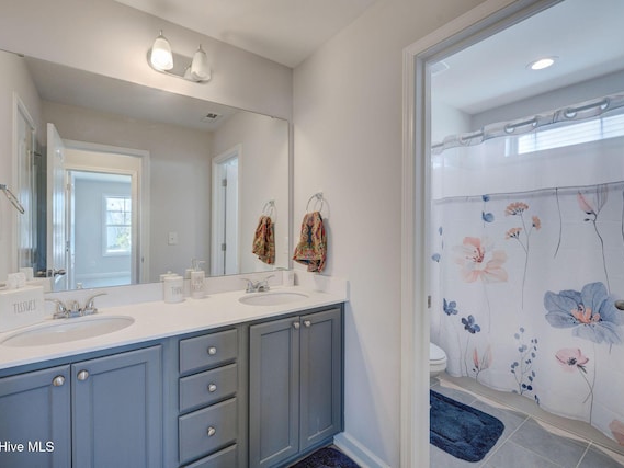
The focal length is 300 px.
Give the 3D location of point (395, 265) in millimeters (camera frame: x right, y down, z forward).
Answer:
(407, 157, 1502)

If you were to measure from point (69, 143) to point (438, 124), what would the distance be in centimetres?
269

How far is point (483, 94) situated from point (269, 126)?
6.06 ft

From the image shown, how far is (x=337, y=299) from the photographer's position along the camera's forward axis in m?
1.75

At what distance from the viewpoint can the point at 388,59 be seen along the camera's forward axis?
152cm

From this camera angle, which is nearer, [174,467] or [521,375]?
[174,467]

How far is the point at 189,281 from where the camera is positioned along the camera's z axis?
1768mm

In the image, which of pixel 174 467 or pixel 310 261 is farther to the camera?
pixel 310 261

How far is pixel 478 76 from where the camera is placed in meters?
2.28

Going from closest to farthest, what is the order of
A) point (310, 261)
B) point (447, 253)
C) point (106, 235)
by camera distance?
point (106, 235), point (310, 261), point (447, 253)

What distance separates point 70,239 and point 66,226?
67 millimetres

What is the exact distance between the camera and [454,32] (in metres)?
1.23

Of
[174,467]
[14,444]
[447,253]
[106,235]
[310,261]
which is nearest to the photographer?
[14,444]

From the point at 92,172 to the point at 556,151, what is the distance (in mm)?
2704

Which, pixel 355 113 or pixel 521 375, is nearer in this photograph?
pixel 355 113

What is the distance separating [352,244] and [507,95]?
2.05 m

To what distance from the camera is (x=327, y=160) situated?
1.89 metres

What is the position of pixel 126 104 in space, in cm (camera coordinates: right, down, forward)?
(-99, -69, 160)

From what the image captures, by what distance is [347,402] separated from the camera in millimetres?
1770

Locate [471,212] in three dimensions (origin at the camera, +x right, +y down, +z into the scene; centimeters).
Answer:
(120, -17, 234)

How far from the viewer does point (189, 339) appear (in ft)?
4.07

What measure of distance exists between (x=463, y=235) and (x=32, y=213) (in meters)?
2.66

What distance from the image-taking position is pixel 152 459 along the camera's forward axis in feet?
3.80
